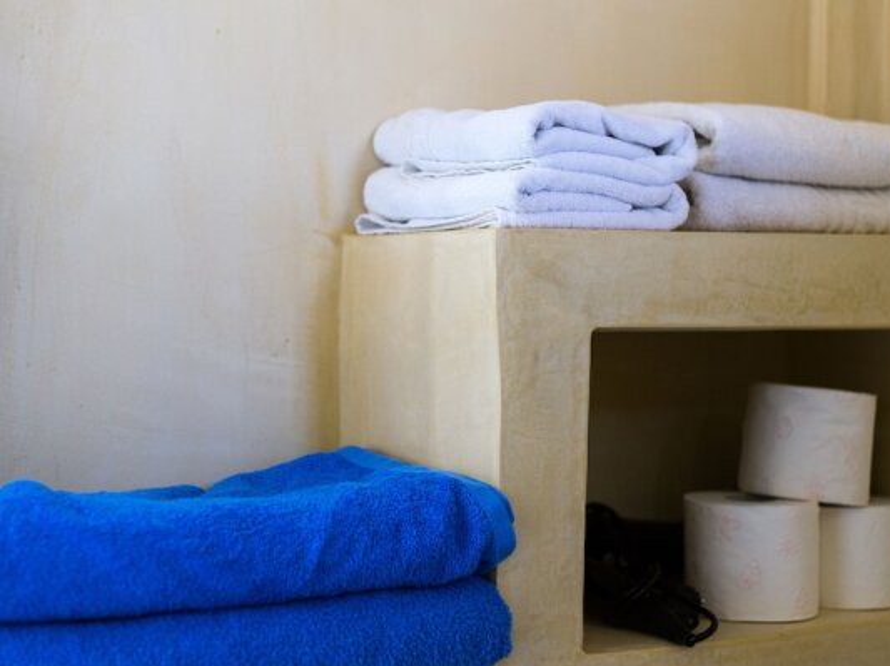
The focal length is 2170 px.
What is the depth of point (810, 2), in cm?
197.5
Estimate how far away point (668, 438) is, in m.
1.915
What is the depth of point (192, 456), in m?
1.715
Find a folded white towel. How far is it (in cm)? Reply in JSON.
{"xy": [827, 149], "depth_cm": 169.2}
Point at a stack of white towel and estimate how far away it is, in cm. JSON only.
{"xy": [829, 172], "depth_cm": 169.9}
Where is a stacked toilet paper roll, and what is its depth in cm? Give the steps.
Position in the image: (800, 514)
Opposite edges: (772, 620), (834, 389)
Size in the image = √((834 - 772)² + (620 - 389)²) = 239 px
True size ≈ 19.0 cm
Distance = focal length · true size / size in the image = 2170 · 19.0 / 239 = 172.5 cm
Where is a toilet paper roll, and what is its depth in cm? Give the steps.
Position in the image: (807, 444)
Opposite edges: (743, 434), (870, 453)
Size in the image = √((870 - 743)² + (453 - 434)²) = 128 px
True size ≈ 10.2 cm
Distance = focal length · true size / size in the image = 2170 · 10.2 / 128 = 172.9 cm
